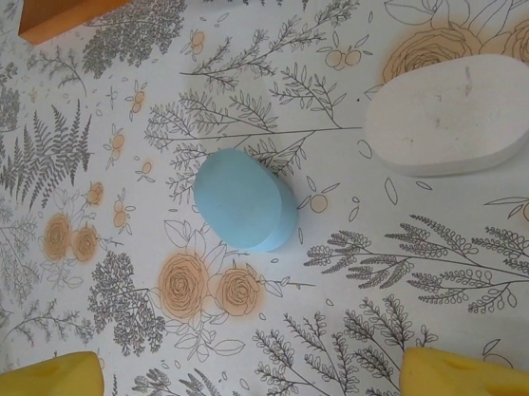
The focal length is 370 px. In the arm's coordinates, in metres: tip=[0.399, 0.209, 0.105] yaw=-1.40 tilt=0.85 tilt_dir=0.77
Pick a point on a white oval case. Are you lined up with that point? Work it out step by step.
White oval case: pixel (453, 114)
Where the gripper would land if lowered vertically: (357, 343)
Error right in the image ≈ 0.051 m
Error up in the image ≈ 0.084 m
Image right, in the arm's axes = (cos(yaw), sin(yaw)) = (cos(-1.40), sin(-1.40)) = (0.170, -0.985)
Image up, in the arm's axes = (-sin(yaw), cos(yaw)) = (0.985, 0.170)
Move = error right · image right + error up · image up = 0.051 · (0.170, -0.985) + 0.084 · (0.985, 0.170) = (0.091, -0.036) m
Target = tip + move = (0.399, 0.209) + (0.091, -0.036) = (0.490, 0.173) m
Distance to move = √(0.091² + (-0.036)²) = 0.098 m
Lined up (within 0.02 m)? 0.098 ≥ 0.02, so no
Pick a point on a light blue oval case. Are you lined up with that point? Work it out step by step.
Light blue oval case: pixel (246, 199)
Where the gripper would land if lowered vertically: (357, 343)
Error right in the image ≈ -0.040 m
Error up in the image ≈ 0.068 m
Image right, in the arm's axes = (cos(yaw), sin(yaw)) = (cos(-1.40), sin(-1.40)) = (0.170, -0.985)
Image up, in the arm's axes = (-sin(yaw), cos(yaw)) = (0.985, 0.170)
Move = error right · image right + error up · image up = -0.040 · (0.170, -0.985) + 0.068 · (0.985, 0.170) = (0.060, 0.051) m
Target = tip + move = (0.399, 0.209) + (0.060, 0.051) = (0.459, 0.260) m
Distance to move = √(0.060² + 0.051²) = 0.079 m
Lined up (within 0.02 m)? 0.079 ≥ 0.02, so no
